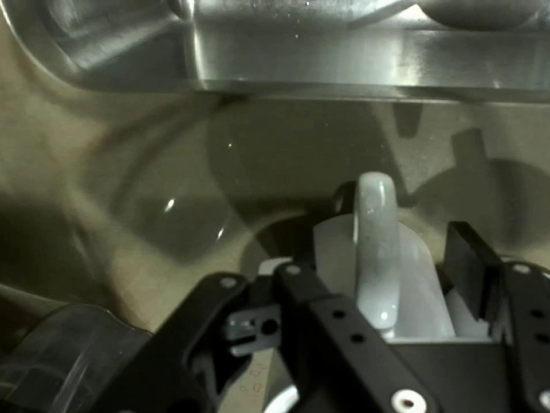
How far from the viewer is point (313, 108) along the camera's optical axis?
0.629 ft

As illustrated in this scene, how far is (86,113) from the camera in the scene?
211 mm

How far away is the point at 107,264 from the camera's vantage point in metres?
0.261

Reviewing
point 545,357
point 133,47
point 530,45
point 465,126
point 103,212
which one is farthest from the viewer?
point 530,45

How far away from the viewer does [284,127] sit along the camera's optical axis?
0.651ft

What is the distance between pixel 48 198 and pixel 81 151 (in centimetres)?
3.9

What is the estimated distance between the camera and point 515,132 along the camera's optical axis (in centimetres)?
18.2

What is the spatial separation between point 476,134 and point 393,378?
14.7cm

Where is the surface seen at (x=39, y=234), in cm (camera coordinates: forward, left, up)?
(25.6, 13.7, -1.7)

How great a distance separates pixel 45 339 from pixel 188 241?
110mm

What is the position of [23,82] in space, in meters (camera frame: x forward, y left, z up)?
(0.208, 0.118, 0.058)

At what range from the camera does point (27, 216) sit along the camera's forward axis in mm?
250

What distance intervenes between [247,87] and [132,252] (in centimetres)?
12.0

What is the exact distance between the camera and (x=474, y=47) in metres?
0.321

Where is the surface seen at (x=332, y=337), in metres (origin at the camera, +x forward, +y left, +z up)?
(0.085, -0.012, -0.027)

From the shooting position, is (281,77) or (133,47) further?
(281,77)

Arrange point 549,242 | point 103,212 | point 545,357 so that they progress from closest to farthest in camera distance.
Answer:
point 545,357 → point 549,242 → point 103,212

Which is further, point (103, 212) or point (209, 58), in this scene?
point (209, 58)

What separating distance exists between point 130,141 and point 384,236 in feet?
0.454

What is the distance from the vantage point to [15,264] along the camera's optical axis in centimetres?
27.2

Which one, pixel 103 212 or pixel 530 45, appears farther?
pixel 530 45

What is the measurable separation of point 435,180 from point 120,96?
15.6 centimetres

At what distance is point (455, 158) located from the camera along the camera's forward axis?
19.3 cm
